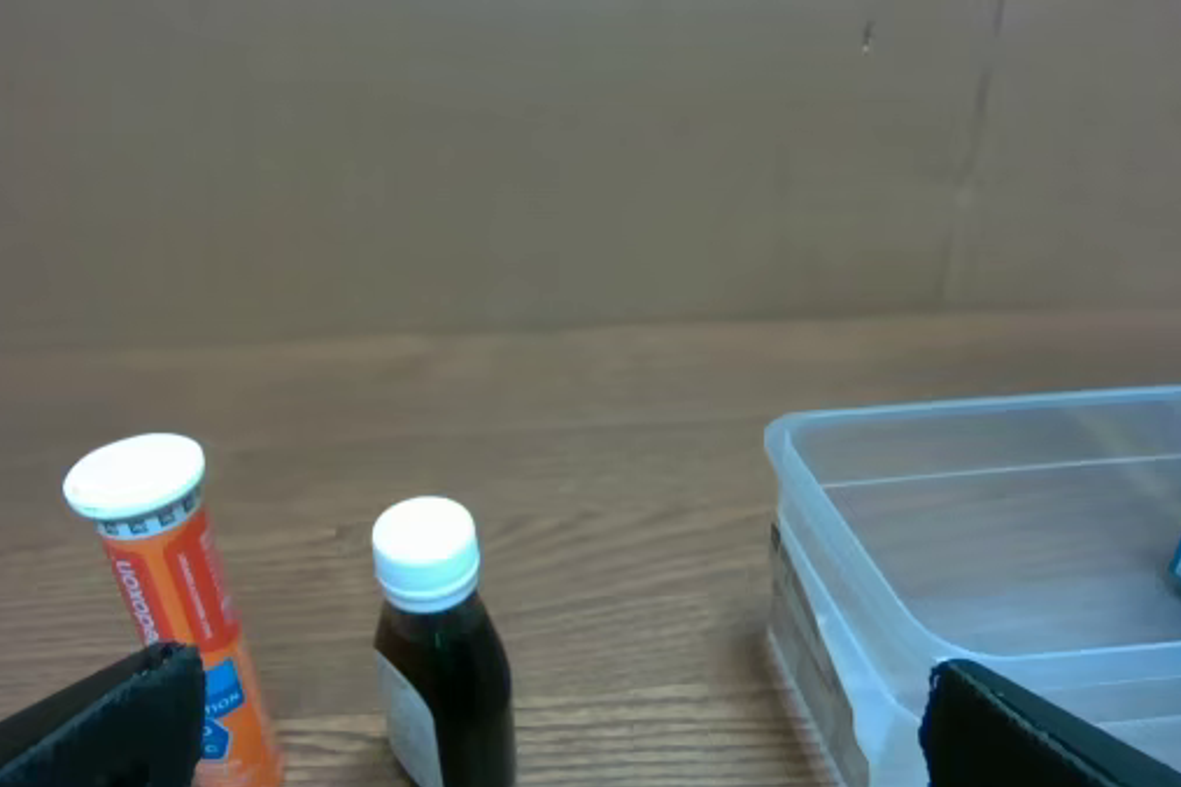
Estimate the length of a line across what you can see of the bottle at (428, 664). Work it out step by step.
Actual span ≈ 3.9 cm
Endpoints: (380, 671), (505, 653)
Apparent span = √((505 − 380)² + (671 − 653)²) = 126 px
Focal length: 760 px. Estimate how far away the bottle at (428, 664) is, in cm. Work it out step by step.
Distance from the camera = focal length × actual span ÷ apparent span = 760 × 3.9 ÷ 126 = 23.5 cm
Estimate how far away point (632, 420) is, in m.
0.49
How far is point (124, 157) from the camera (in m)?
0.53
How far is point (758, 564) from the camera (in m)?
0.37
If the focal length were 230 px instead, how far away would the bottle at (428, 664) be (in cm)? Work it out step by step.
Distance from the camera = focal length × actual span ÷ apparent span = 230 × 3.9 ÷ 126 = 7.1 cm
